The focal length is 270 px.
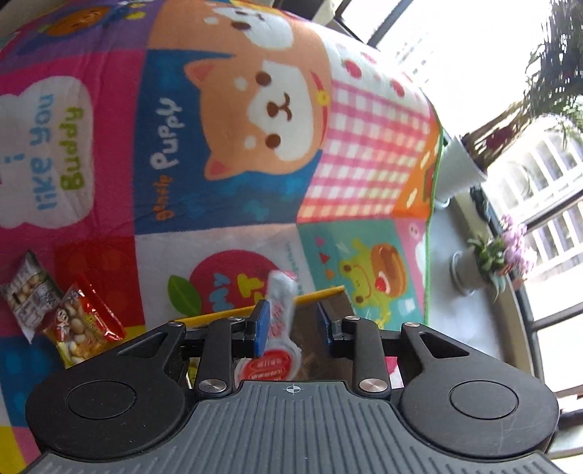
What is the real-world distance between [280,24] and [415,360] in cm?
35.2

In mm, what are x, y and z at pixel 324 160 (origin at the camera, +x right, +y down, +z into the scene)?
(37, -94, 309)

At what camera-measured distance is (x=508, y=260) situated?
1066 mm

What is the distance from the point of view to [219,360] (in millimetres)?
72

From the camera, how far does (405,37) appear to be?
173.4 cm

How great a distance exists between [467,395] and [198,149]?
0.256 m

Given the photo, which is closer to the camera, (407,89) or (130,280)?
(130,280)

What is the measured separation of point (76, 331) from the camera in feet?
0.592

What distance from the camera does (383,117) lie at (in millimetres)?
318

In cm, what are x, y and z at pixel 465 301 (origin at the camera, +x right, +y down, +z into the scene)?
(103.8, 36.5, 136.9)

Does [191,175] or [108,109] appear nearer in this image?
[108,109]

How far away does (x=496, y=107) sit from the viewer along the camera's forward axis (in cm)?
137.3

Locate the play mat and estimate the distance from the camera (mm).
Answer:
(182,146), 222 mm

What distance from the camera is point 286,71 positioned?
0.243m

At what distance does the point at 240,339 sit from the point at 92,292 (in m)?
0.194

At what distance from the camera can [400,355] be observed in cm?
8.8

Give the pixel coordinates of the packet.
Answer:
(281,310)

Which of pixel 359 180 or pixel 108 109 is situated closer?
pixel 108 109

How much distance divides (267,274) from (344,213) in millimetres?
158
